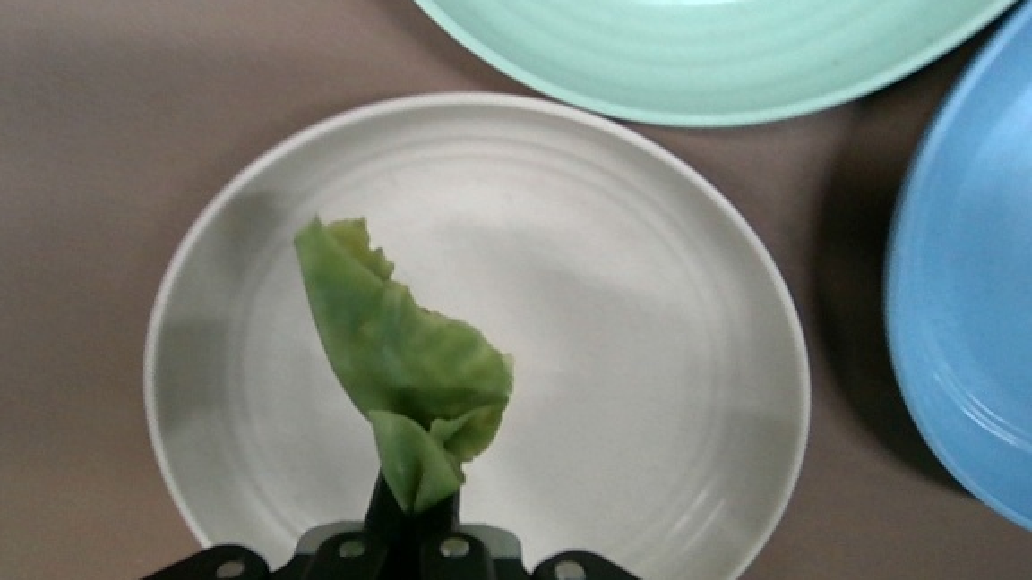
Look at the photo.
To get to the blue plate near (963, 228), must the wrinkly green lettuce move right or left in the picture?
right
The gripper's maximum opening is 1.9 inches. Is the wrinkly green lettuce narrow enough to go between the fingers? (yes/no)
yes
To get to the wrinkly green lettuce, what vertical direction in the photo does the blue plate near (963, 228) need to move in?
down
